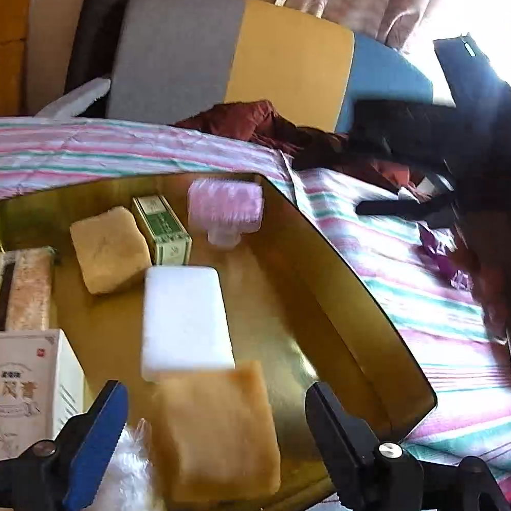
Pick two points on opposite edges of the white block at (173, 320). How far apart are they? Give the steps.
Actual size ≈ 5.8 cm
Opposite edges: (143, 325), (225, 312)
Apparent size = √((225 - 143)² + (325 - 312)²) = 83 px
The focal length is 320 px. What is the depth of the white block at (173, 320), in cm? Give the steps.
Depth = focal length · actual size / apparent size = 320 · 5.8 / 83 = 22.4 cm
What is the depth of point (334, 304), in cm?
25.4
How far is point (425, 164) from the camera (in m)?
0.129
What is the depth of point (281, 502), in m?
0.158
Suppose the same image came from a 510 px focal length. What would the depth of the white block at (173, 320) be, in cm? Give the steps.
Depth = focal length · actual size / apparent size = 510 · 5.8 / 83 = 35.6 cm
